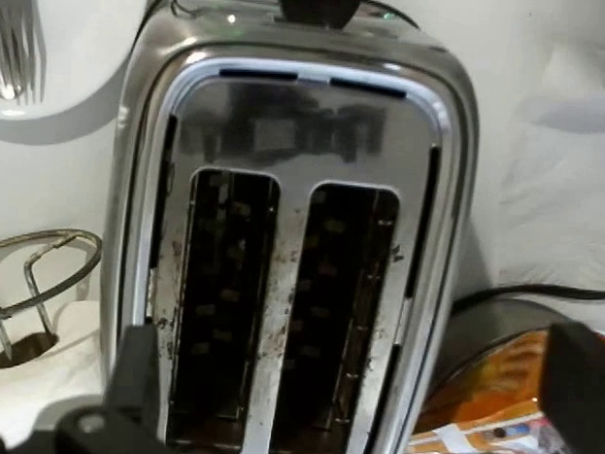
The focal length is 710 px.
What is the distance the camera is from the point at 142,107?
0.27 m

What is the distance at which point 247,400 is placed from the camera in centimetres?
32.1

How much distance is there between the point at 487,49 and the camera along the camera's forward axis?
1.498 ft

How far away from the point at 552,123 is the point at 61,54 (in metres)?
0.31

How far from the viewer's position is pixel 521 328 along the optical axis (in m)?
0.47

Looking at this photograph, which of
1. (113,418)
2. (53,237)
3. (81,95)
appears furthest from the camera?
(53,237)

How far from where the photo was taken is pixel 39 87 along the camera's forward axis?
428 mm

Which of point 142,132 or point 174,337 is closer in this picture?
point 142,132

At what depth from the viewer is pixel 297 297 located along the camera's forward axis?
12.33 inches

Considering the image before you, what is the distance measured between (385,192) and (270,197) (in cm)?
4.7

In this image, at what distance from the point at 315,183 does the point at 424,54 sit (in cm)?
6.3

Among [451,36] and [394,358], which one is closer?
[394,358]

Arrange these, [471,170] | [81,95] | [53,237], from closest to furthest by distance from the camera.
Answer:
[471,170], [81,95], [53,237]

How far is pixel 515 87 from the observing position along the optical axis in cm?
46.5

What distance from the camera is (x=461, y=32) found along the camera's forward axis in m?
0.45

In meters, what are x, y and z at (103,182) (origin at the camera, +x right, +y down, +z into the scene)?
(-0.131, -0.030, 0.459)

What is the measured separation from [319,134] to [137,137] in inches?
2.79

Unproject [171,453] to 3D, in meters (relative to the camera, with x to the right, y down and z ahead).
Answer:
(-0.019, 0.033, 0.100)

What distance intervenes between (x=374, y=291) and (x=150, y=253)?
0.320 ft

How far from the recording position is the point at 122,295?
0.969ft

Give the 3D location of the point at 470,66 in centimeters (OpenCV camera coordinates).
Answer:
(10.1, -9.7, 45.9)

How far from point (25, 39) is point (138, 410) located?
0.36 meters

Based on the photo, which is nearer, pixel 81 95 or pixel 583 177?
pixel 81 95
